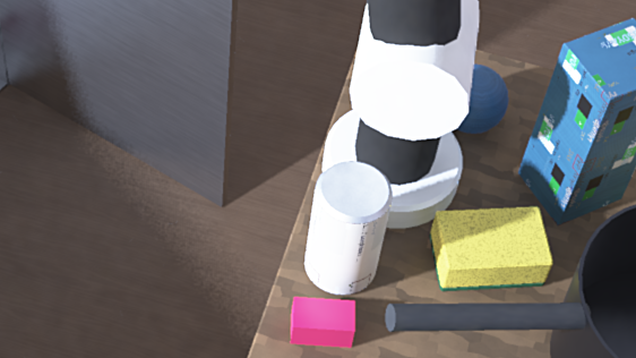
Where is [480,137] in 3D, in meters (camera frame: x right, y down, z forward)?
(0.163, -0.041, 1.332)

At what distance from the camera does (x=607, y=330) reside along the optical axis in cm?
120.5

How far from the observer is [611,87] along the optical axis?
1.132m

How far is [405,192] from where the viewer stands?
1.239 metres

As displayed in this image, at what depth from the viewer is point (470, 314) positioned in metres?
1.050

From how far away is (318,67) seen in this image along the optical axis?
2.293 meters

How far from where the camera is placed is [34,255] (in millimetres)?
2015

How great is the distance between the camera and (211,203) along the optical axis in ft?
6.897

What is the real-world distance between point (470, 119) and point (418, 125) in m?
0.159

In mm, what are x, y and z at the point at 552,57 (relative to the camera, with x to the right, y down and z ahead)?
(416, -215, 2356)

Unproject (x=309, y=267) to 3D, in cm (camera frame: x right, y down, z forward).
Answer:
(-0.8, 8.1, 120.1)

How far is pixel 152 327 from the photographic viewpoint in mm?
1958

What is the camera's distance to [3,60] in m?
2.158
